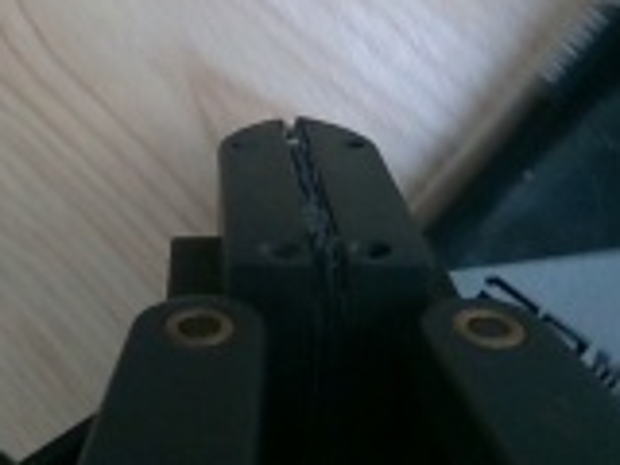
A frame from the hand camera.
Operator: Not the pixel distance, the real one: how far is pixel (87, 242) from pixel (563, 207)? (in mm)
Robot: 63 mm
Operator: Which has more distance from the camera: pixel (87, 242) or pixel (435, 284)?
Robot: Pixel (87, 242)
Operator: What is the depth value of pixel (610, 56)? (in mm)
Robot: 104 mm
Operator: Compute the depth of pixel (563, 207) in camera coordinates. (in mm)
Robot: 102 mm
